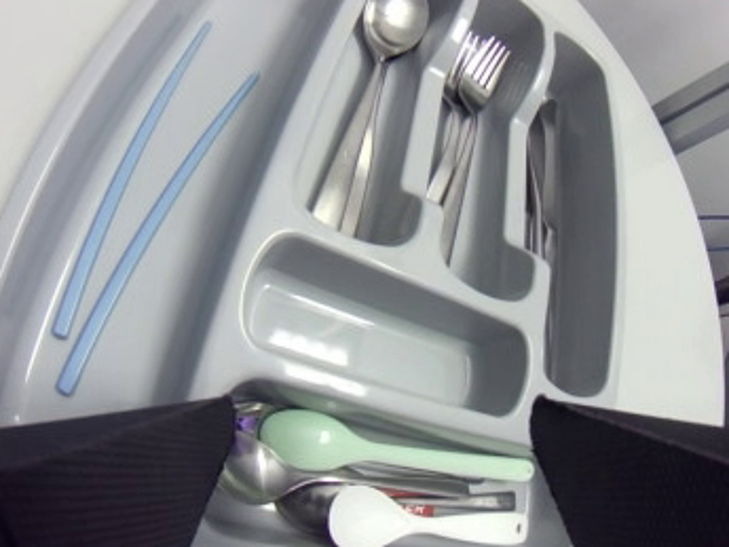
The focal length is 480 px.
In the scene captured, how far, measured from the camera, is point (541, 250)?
10.83 inches

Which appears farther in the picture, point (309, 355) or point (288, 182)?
point (309, 355)

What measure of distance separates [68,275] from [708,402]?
0.500 meters

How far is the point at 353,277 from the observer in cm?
18.8

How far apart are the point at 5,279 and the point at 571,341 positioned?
27.2 cm

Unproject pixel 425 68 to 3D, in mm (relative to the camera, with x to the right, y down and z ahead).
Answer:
(34, -119, 259)

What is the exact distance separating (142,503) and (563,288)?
0.874 feet

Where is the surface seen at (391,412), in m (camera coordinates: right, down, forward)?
(0.010, 0.052, 0.175)

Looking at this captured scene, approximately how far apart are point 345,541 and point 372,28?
0.270m

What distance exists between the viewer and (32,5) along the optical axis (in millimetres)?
185

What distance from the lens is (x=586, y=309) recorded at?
0.257m

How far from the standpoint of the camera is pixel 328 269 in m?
0.185

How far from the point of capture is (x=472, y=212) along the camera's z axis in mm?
267

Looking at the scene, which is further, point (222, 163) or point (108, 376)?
point (222, 163)

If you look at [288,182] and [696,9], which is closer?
[288,182]

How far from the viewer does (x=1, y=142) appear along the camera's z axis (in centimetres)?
16.5

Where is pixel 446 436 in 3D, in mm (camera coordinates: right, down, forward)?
(35, 70, 195)

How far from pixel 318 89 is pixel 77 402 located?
0.512ft

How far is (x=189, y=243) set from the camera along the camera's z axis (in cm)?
19.5

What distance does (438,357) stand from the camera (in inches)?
8.71

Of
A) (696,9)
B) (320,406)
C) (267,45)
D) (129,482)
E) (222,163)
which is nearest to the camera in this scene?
(129,482)

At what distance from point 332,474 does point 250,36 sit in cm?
22.7

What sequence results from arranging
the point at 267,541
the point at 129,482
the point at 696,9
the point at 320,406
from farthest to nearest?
1. the point at 696,9
2. the point at 320,406
3. the point at 267,541
4. the point at 129,482
